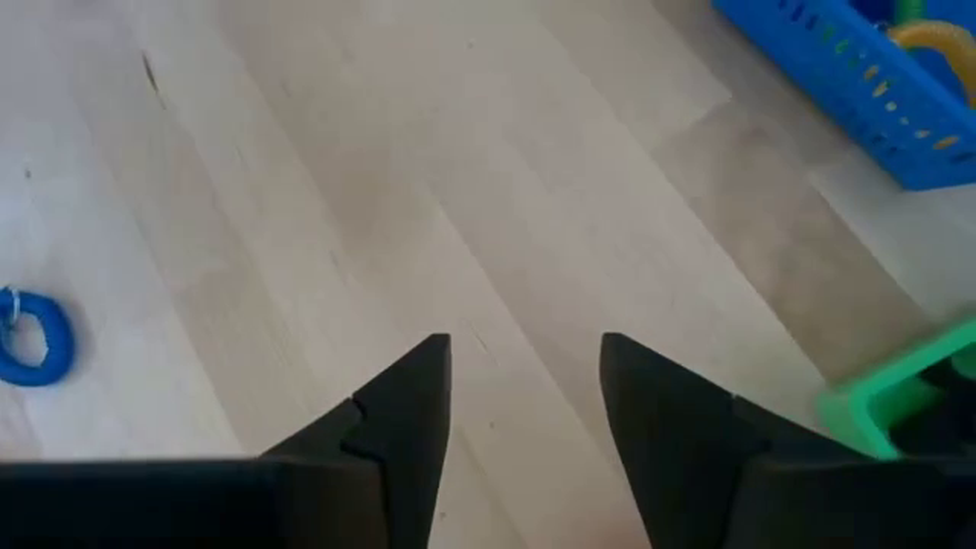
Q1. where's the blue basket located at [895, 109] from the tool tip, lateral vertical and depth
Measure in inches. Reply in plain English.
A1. The fingertips need to go 5.5 inches right, 1.9 inches up and 3.7 inches forward.

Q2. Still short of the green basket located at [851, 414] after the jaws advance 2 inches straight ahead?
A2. No.

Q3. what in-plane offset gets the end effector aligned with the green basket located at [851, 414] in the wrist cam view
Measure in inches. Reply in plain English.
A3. Translate 3.9 inches right and 1.4 inches down.

